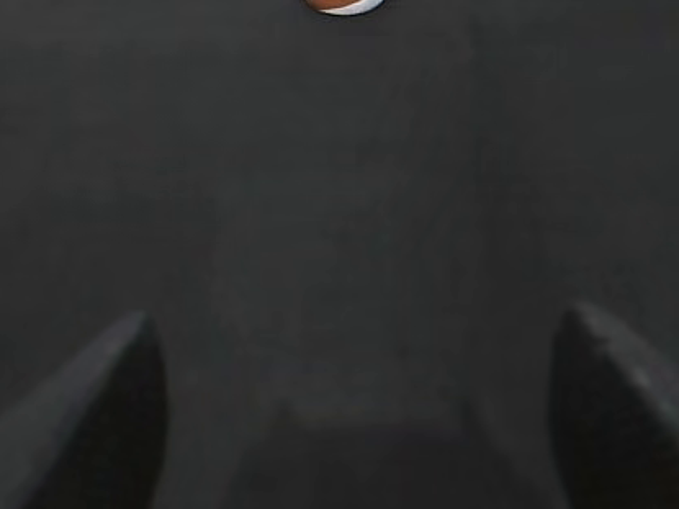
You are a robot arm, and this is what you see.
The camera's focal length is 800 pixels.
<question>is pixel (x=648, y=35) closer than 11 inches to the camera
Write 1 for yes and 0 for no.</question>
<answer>0</answer>
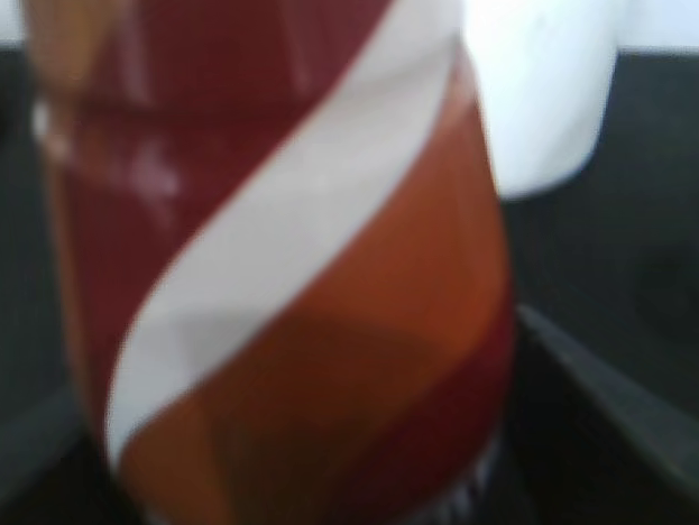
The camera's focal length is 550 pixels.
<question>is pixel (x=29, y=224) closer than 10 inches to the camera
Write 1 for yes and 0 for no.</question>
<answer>1</answer>
